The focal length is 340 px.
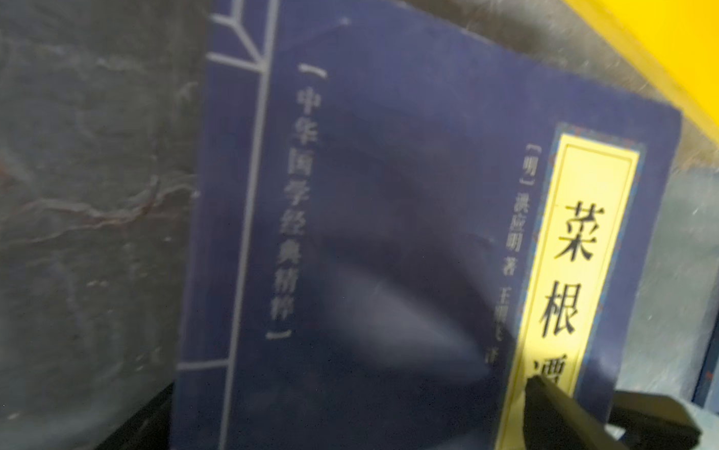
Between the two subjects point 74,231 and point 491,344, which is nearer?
point 74,231

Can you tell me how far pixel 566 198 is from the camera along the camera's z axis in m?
0.10

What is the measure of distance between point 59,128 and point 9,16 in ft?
0.07

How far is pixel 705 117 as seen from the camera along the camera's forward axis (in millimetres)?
237

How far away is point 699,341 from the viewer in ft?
1.18

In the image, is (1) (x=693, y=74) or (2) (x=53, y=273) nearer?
(2) (x=53, y=273)

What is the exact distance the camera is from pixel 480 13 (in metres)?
0.12

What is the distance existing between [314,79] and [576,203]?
8.1cm

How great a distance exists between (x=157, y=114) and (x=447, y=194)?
0.07 metres

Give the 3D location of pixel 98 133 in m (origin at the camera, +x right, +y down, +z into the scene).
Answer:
(-0.057, -0.019, 0.073)

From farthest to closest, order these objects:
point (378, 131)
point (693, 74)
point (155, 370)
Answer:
point (693, 74), point (155, 370), point (378, 131)

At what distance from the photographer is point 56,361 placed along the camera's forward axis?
0.258ft

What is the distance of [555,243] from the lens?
9.8 cm

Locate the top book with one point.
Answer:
(391, 221)

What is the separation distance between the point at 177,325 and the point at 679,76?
282mm

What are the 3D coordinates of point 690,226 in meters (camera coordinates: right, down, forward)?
(0.272, 0.000, 0.284)

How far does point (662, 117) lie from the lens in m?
0.10

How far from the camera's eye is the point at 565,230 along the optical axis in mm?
99
